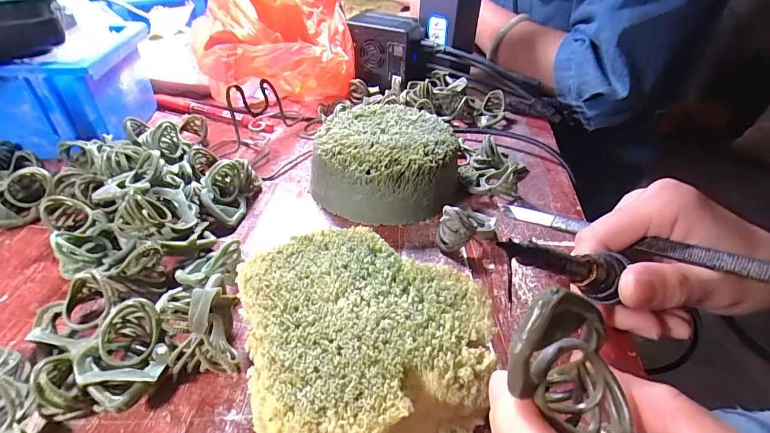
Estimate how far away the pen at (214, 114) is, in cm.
37.6
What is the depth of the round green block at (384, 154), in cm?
28.7
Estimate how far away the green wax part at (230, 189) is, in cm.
26.7
